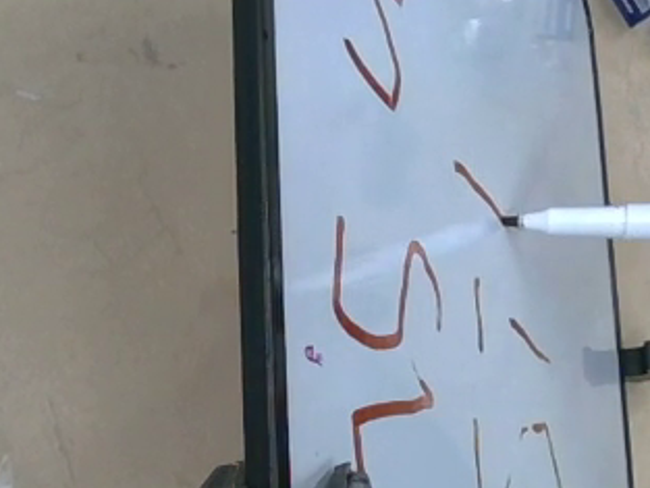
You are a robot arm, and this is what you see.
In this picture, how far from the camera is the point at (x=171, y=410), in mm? 348 millimeters from the camera.
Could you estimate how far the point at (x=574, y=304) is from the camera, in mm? Estimated at 320 millimeters.
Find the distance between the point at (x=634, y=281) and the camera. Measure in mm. Looks like 425 millimeters.
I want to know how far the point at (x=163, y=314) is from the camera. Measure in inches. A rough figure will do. 14 inches, roughly.
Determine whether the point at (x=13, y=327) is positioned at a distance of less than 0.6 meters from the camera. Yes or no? yes
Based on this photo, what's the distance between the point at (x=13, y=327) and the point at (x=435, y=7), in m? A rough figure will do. My estimate is 0.21 meters.
